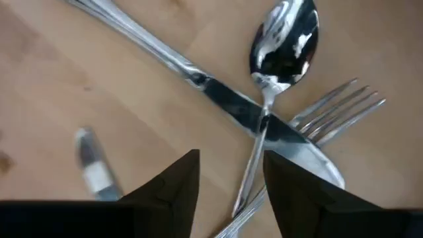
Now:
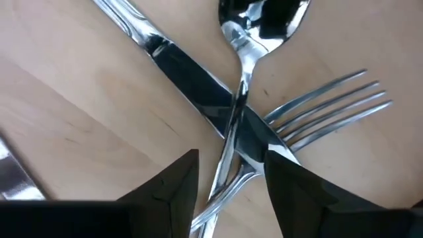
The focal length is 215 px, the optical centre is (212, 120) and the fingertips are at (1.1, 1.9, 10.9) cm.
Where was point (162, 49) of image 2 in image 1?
[206, 83]
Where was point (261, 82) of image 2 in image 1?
[282, 103]
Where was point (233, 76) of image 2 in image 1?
[260, 102]
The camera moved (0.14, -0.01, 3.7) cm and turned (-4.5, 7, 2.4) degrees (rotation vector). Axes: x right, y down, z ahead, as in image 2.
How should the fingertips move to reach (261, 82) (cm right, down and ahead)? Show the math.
Match in image 1: (282, 103)
Lens distortion: small
Without the rotation = (282, 103) rotated by (4.5, -7, -2.4) degrees = (253, 84)
Disparity in x = 253 - 261 = -8 px, too small to triangulate
Depth: about 10.3 cm
Right of the camera = (x - centre x) * depth / focal length = (261 - 212) * 10.3 / 215 = 2.3 cm
Down from the camera = (y - centre y) * depth / focal length = (82 - 120) * 10.3 / 215 = -1.8 cm
From the fingertips = (right, down, depth) - fingertips = (2.3, -1.8, 10.3) - (1.1, 1.9, 10.9) = (1.2, -3.7, -0.6) cm
Between the fingers? no
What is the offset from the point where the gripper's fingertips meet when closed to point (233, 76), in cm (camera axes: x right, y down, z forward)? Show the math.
Match in image 1: (260, 102)
Lens distortion: small
Without the rotation = (260, 102) rotated by (4.5, -7, -2.4) degrees = (232, 84)
Disparity in y = 84 - 76 = 8 px, too small to triangulate
Depth: about 10.1 cm
Right of the camera = (x - centre x) * depth / focal length = (233 - 212) * 10.1 / 215 = 1.0 cm
Down from the camera = (y - centre y) * depth / focal length = (76 - 120) * 10.1 / 215 = -2.1 cm
From the fingertips = (right, down, depth) - fingertips = (1.0, -2.1, 10.1) - (1.1, 1.9, 10.9) = (-0.1, -4.0, -0.8) cm
Between the fingers? no
